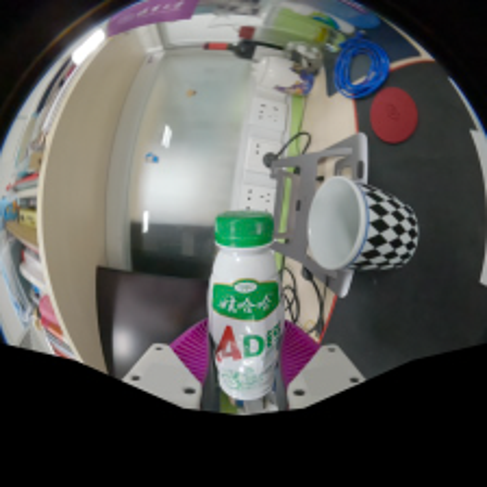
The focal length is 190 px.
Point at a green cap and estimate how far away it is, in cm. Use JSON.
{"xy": [231, 229], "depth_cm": 9.5}
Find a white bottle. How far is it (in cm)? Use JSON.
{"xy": [246, 311], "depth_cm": 9.7}
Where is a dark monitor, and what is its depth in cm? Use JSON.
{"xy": [135, 311], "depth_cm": 36.8}
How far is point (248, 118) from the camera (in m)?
0.378
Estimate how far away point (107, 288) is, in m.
0.356
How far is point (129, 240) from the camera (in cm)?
43.9
